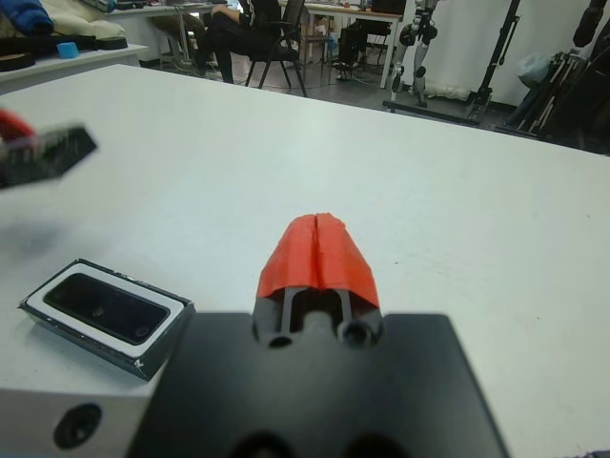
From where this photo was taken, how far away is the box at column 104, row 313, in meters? ~0.181 m
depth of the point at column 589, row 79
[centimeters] ~142.2 cm
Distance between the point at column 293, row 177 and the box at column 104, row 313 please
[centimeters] ~23.9 cm
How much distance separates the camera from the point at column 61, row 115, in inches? ~18.7 in
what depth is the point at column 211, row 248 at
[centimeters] ~25.3 cm
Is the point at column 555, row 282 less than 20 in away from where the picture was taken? yes
